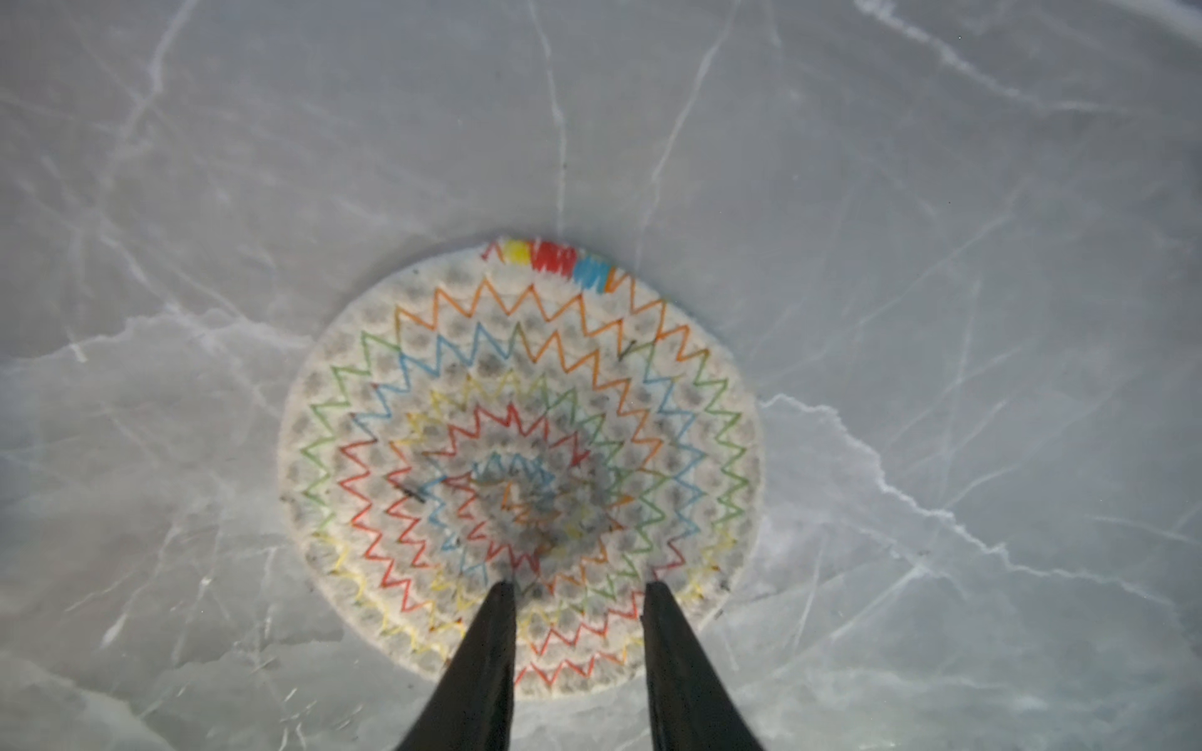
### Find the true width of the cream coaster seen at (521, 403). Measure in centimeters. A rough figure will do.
11 centimeters

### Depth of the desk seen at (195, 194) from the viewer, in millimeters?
82 millimeters

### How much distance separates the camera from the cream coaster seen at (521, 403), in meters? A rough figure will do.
0.09 meters

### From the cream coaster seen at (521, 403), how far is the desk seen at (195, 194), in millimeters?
74 millimeters

